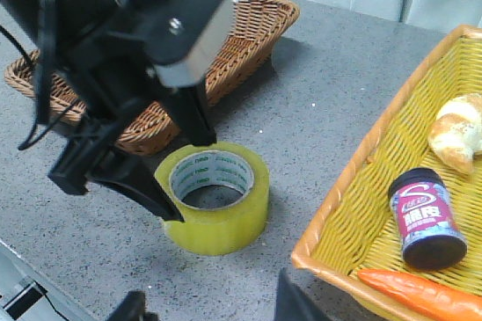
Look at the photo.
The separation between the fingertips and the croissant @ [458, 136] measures 403 mm.
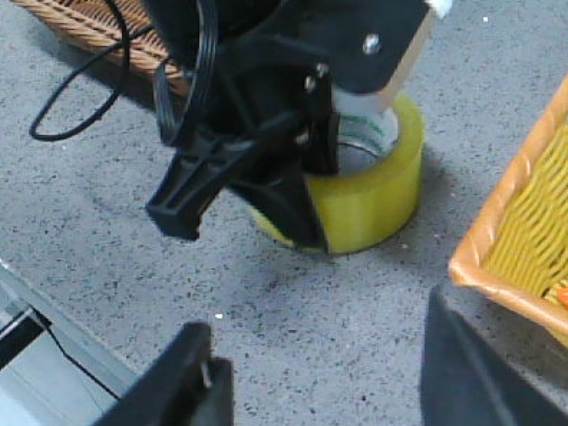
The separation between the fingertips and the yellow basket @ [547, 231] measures 279 mm.
